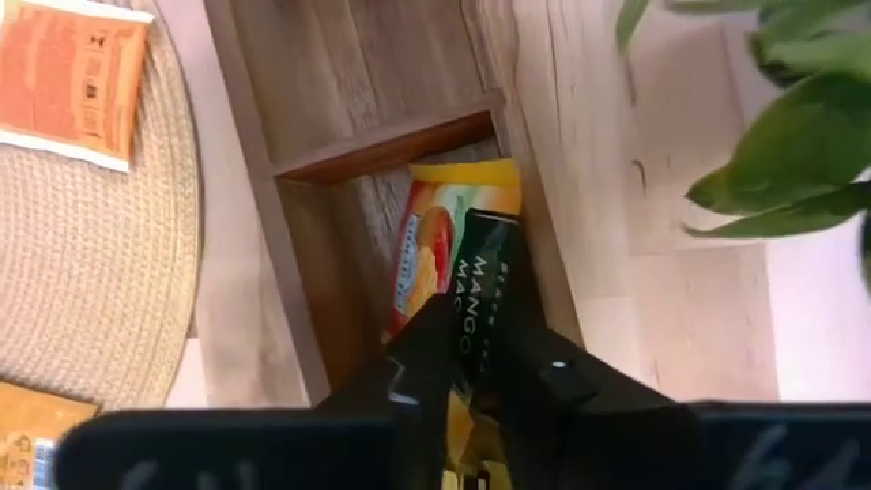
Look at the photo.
In the wrist image, what vertical offset does the orange-red packet @ 71,41 have from the end effector's pointing axis (metres)? Format: JSON Positive means down.
Answer:
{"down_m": -0.070}
vertical offset, wrist-cam image, gripper line to the yellow tea packet @ 37,414
I need it in metres. Format: JSON Count down as positive.
Answer:
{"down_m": 0.086}
how much further forward from the jaw tips to the yellow tea packet @ 37,414
I need it in metres. Format: JSON
Answer:
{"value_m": 0.061}
